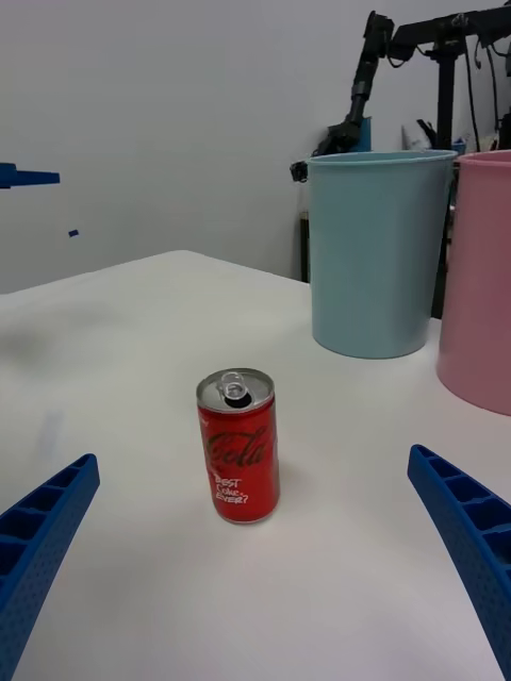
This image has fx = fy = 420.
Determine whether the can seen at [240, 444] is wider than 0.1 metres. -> No.
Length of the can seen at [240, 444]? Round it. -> 0.11 metres.
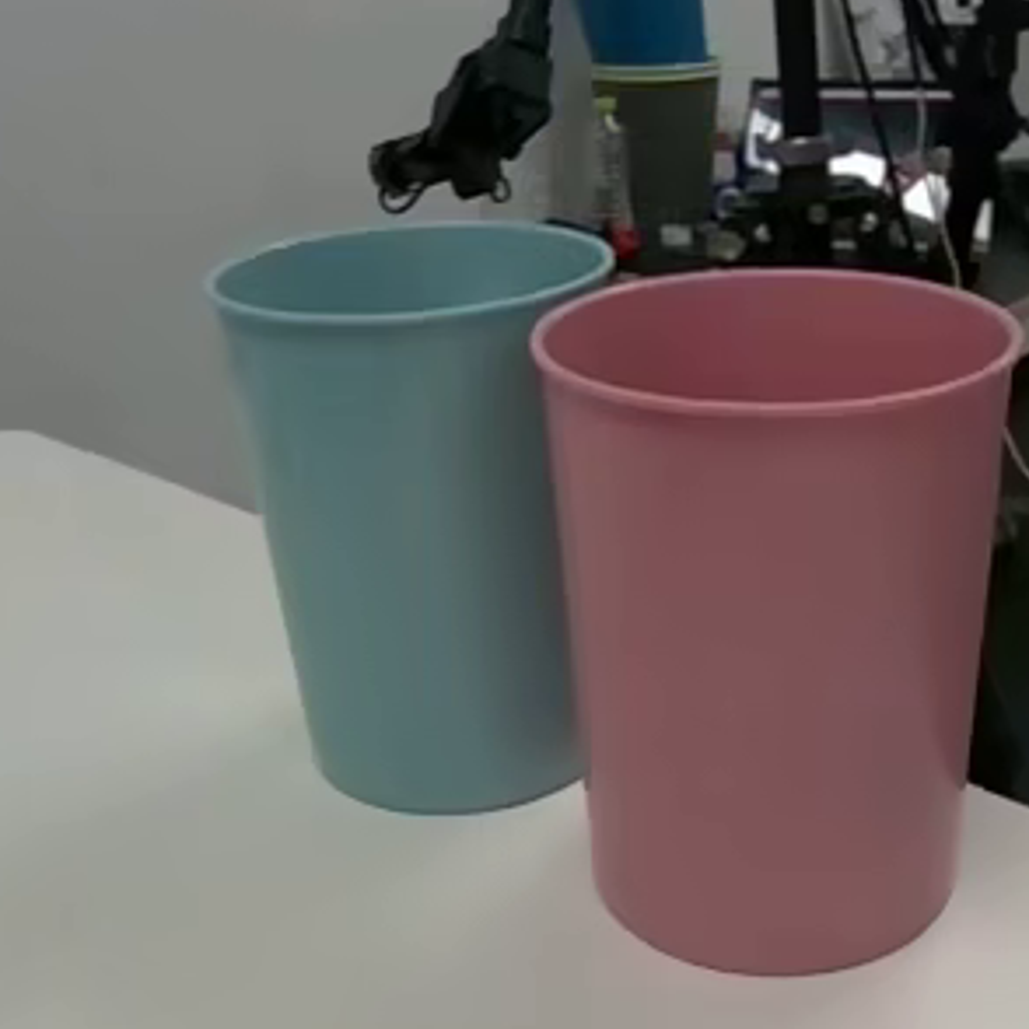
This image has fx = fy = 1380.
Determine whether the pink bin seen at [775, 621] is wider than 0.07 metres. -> Yes.
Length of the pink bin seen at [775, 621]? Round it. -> 0.27 metres.
